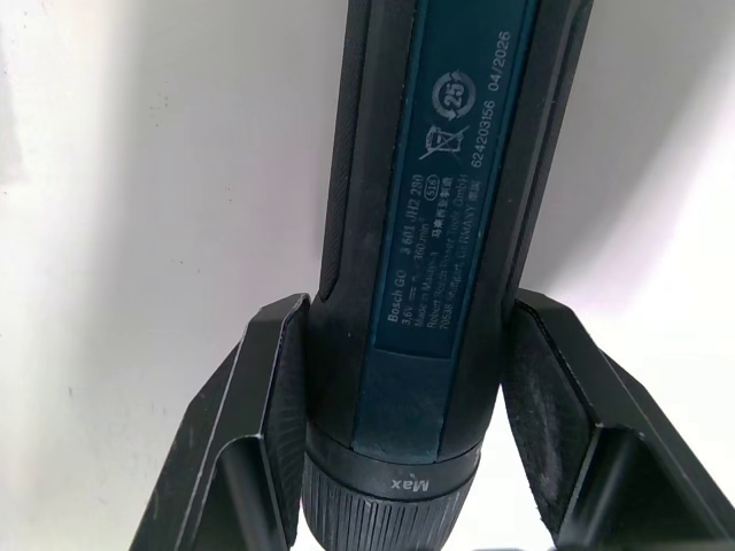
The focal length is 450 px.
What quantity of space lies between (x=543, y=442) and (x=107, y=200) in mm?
118

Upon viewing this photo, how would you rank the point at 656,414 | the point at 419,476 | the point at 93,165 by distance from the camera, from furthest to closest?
the point at 93,165 → the point at 419,476 → the point at 656,414

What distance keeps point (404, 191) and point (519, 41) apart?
0.083 feet

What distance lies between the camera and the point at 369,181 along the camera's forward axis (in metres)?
0.069

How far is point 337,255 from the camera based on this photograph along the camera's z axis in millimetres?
76

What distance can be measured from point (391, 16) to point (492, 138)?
0.022 metres

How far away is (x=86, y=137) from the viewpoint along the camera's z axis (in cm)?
11.4

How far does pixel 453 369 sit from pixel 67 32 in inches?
4.55

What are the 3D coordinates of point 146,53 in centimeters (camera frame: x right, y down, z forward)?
(-5.0, -5.0, 10.2)

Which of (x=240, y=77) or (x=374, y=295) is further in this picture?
(x=240, y=77)

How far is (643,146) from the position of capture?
0.303ft

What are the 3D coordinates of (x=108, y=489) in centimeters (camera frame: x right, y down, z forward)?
(-9.6, 8.0, 16.5)

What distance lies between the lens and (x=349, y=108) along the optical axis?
0.231 ft

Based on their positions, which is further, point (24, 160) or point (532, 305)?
point (24, 160)

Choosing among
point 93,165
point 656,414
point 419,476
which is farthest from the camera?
point 93,165

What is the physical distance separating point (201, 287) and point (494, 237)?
86 mm

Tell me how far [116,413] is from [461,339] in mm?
130

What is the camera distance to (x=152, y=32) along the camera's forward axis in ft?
0.327

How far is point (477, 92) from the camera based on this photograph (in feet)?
0.206

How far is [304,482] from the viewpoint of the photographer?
3.83 inches

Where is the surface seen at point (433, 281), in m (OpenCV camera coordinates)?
(0.010, 0.001, 0.070)

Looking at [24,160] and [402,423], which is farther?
[24,160]

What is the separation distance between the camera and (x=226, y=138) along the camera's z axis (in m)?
0.107
